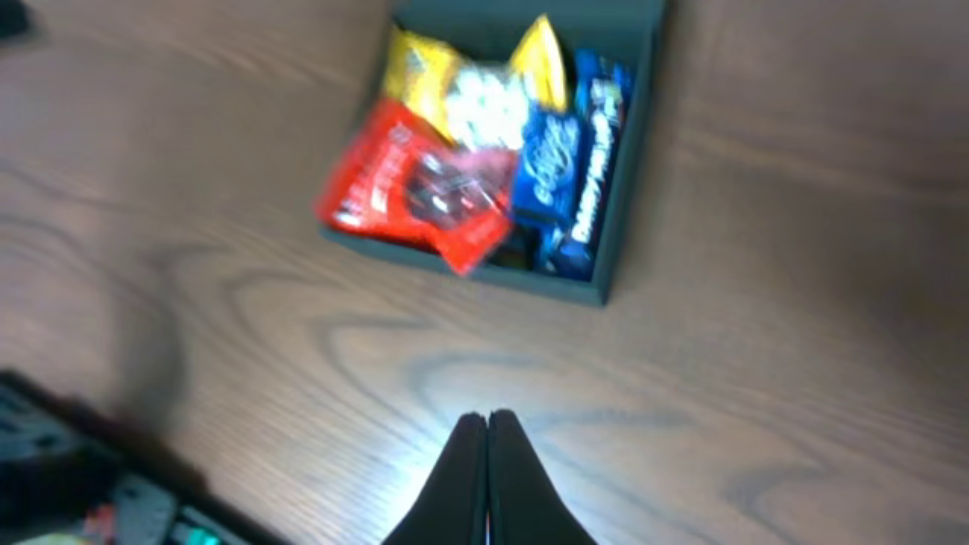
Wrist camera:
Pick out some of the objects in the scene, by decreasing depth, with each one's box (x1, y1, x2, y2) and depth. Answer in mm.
black plastic tray: [0, 371, 285, 545], 395 mm
yellow snack packet: [383, 15, 568, 150], 361 mm
red snack packet: [316, 98, 516, 276], 341 mm
blue snack packet: [539, 50, 633, 280], 324 mm
blue snack packet: [512, 107, 584, 229], 308 mm

